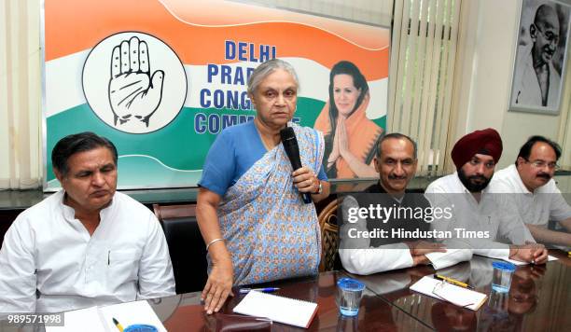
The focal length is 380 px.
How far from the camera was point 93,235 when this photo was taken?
1395mm

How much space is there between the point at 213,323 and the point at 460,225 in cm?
148

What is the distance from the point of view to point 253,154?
1.41 metres

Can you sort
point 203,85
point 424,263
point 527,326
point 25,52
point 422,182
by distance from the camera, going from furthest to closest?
point 422,182 → point 203,85 → point 25,52 → point 424,263 → point 527,326

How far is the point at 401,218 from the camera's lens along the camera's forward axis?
72.0 inches

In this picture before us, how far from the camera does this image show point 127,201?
5.00ft

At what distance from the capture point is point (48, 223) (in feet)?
4.45

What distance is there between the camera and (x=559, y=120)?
13.1 feet

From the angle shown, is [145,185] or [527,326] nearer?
[527,326]

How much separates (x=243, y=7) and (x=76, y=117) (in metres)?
1.30

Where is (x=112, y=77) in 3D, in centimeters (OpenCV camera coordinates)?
(-104, -53, 231)

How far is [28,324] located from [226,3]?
2.21 meters

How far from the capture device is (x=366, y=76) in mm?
3186

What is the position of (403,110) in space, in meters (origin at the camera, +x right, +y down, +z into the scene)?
(1.05, -0.49, 3.42)

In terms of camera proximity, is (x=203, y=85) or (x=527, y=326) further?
(x=203, y=85)

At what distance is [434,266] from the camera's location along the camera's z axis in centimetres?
157

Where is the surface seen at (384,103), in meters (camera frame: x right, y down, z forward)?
(0.85, -0.54, 3.29)

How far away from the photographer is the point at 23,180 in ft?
7.27

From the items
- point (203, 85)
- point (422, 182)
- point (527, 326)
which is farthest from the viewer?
point (422, 182)

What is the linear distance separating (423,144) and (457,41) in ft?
3.42

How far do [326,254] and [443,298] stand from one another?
67 cm

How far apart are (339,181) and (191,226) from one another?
1648mm

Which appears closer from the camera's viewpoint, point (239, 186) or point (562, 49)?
point (239, 186)
